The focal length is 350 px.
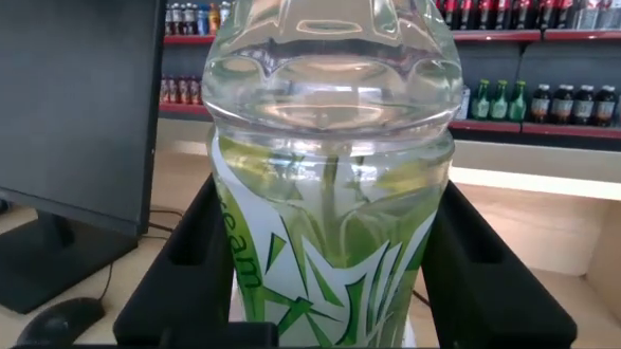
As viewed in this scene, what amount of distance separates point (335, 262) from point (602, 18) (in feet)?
6.310

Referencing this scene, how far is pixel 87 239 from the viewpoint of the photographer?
538 millimetres

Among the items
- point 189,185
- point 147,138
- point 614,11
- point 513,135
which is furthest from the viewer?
point 513,135

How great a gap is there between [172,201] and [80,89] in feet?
1.007

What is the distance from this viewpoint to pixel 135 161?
14.33 inches

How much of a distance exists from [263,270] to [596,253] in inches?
21.63

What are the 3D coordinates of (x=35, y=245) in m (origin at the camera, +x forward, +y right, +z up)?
(0.524, -0.424, -0.110)

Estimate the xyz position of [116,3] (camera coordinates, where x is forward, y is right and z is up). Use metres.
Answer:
(0.362, -0.205, 0.181)

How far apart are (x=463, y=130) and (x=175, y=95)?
5.100 feet

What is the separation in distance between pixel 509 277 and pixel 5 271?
0.617 meters

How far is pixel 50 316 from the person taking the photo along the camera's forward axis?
0.363 m

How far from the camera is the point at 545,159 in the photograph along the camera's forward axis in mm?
422

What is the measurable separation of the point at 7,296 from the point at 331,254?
0.530m

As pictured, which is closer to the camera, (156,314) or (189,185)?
(156,314)

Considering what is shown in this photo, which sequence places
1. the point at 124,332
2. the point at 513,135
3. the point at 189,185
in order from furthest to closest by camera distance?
the point at 513,135 > the point at 189,185 > the point at 124,332

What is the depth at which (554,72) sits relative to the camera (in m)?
1.699

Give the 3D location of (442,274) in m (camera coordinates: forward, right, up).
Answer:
(0.090, 0.034, -0.025)

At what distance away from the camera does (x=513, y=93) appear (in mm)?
1713

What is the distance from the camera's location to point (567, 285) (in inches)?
18.67

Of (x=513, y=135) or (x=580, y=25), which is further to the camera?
(x=513, y=135)

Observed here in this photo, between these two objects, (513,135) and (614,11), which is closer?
(614,11)

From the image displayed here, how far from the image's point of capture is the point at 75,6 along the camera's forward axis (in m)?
0.385

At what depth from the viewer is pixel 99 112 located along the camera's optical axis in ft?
1.244
